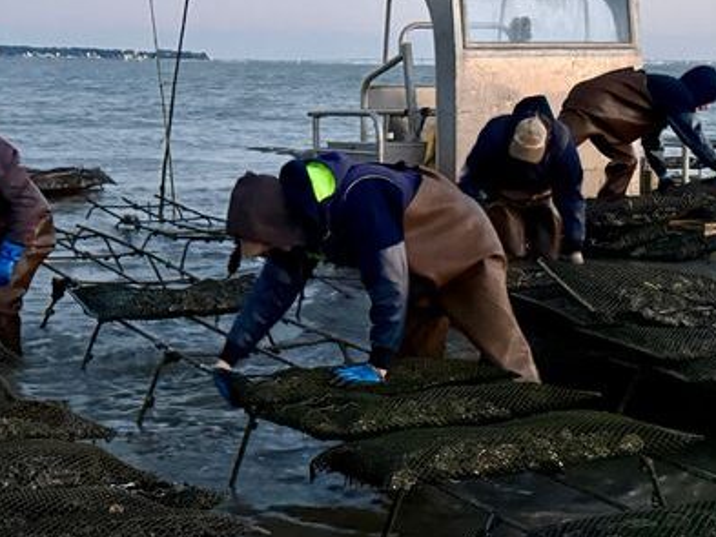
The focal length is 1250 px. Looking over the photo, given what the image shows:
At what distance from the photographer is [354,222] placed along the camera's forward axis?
5545 millimetres

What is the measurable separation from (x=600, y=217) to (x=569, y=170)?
1.35m

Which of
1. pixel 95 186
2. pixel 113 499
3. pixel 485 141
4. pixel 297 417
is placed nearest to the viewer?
pixel 113 499

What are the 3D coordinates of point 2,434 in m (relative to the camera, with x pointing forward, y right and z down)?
(5.40, -1.55, 0.72)

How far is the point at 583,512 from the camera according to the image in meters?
6.21

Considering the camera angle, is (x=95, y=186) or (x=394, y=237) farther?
(x=95, y=186)

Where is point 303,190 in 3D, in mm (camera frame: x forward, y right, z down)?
(5536, -243, -348)

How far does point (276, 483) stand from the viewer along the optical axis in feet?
21.8

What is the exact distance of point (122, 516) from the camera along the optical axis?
13.9ft

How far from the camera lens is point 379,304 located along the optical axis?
5594 millimetres

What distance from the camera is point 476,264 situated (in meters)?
6.48

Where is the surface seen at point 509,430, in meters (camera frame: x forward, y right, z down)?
(4.92, 0.60, 0.64)

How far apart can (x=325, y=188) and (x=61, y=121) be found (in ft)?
154

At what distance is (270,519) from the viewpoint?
6.09 meters

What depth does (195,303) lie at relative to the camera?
8479mm

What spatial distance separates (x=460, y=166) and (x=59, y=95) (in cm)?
6749

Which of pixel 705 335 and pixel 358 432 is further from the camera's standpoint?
pixel 705 335

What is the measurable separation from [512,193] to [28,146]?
31.2 metres

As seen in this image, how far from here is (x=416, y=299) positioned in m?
6.80

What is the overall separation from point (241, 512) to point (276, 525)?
0.89 feet

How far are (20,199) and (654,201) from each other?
15.0 feet

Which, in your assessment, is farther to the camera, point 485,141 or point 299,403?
point 485,141

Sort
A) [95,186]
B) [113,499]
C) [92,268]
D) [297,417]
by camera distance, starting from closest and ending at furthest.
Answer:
[113,499]
[297,417]
[92,268]
[95,186]
